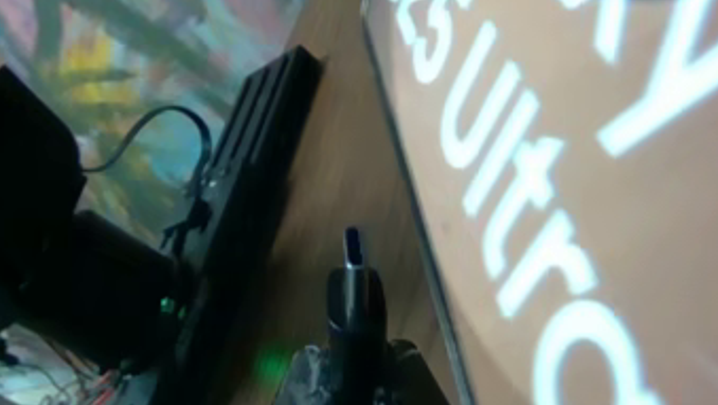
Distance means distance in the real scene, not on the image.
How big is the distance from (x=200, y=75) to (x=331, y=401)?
1059 mm

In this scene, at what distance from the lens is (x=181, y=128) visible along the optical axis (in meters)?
1.219

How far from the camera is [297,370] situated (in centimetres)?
9.2

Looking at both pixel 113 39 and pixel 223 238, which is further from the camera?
pixel 113 39

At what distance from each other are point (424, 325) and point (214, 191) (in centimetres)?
17.9

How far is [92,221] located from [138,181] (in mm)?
1115

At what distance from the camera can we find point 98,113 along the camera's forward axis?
1.227 metres

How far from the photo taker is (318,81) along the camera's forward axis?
45.5cm

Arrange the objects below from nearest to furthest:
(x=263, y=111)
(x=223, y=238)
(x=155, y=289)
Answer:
(x=155, y=289), (x=223, y=238), (x=263, y=111)

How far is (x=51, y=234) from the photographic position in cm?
29.9

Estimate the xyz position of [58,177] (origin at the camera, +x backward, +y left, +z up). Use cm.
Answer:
(-30.3, 13.5, 1.1)

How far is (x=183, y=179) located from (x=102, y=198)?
0.245 metres

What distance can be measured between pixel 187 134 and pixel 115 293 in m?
0.948

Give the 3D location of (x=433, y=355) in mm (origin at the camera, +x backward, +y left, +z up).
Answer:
(-248, -26, -53)

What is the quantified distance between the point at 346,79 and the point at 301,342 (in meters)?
0.185

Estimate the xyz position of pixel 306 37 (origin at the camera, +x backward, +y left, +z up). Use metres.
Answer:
(-0.519, 0.041, 0.127)

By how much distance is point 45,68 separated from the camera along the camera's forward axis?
1.160 metres

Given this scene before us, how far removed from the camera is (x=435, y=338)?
0.252 meters

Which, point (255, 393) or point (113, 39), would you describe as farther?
point (113, 39)

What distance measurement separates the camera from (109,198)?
1472mm

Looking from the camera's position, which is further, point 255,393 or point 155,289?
point 155,289

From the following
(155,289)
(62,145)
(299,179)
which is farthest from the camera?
(299,179)

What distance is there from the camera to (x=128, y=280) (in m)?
0.326
